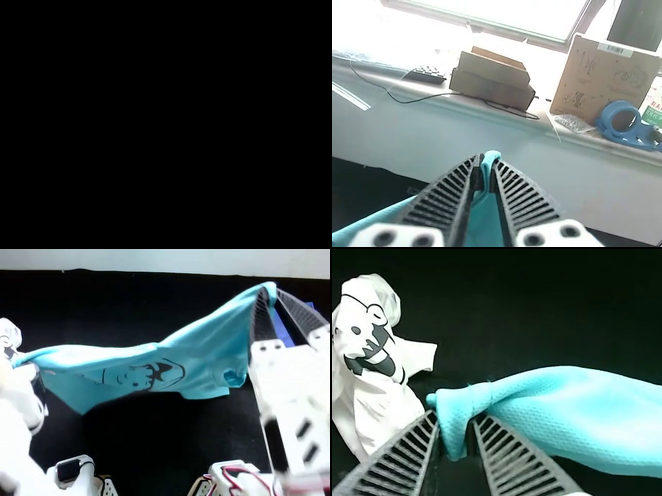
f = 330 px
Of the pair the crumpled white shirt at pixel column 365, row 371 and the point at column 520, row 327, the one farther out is the point at column 520, row 327.
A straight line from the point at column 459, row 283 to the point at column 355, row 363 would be 19 cm long.
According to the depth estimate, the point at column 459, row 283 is 44 cm from the camera.
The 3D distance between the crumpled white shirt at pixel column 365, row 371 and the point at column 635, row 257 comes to 37 cm.
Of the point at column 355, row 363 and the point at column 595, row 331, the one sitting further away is the point at column 595, row 331.
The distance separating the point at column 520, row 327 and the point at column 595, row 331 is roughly 10 cm.
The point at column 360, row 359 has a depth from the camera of 31 cm.
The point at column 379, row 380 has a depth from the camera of 32 cm.
